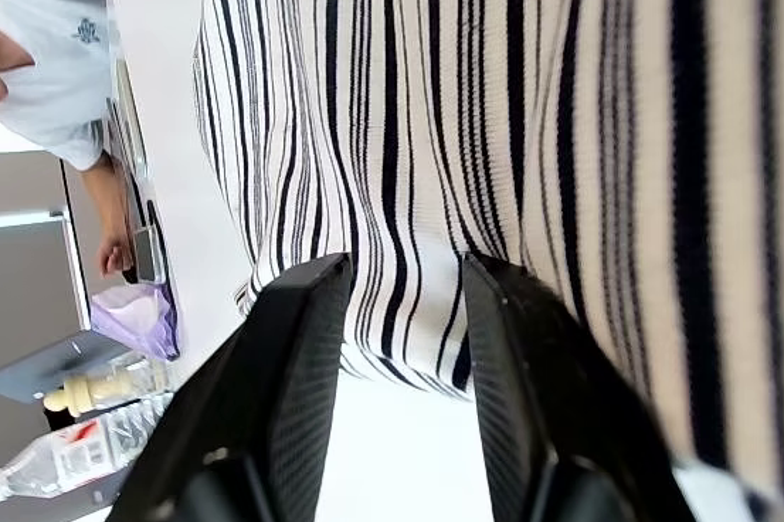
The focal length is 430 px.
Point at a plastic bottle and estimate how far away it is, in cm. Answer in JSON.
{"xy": [84, 453], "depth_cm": 50.7}
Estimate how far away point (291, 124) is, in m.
0.169
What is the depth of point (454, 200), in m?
0.102
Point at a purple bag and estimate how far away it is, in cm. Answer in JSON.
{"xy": [135, 314], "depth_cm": 60.6}
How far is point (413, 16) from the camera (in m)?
0.101
